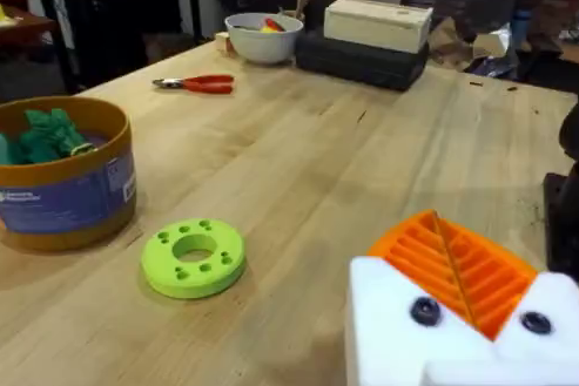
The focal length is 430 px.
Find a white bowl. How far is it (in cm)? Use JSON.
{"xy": [264, 36], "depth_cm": 78.7}
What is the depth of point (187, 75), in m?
0.776
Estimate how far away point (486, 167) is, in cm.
58.8
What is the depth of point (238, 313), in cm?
35.2
